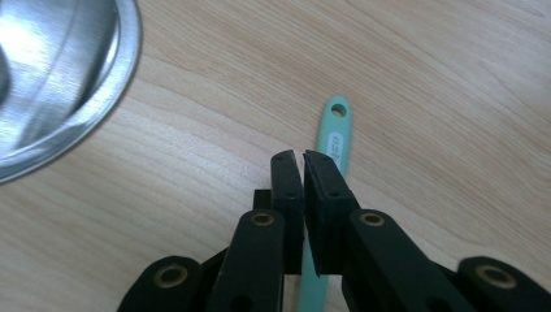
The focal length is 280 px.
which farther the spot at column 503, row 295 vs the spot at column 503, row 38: the spot at column 503, row 38
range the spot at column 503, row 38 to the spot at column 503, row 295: 18 cm
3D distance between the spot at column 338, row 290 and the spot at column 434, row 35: 15 cm
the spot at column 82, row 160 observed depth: 12 cm
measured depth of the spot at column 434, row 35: 16 cm
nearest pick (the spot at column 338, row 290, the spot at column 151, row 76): the spot at column 338, row 290
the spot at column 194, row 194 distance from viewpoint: 12 cm
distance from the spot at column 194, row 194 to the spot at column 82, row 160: 5 cm
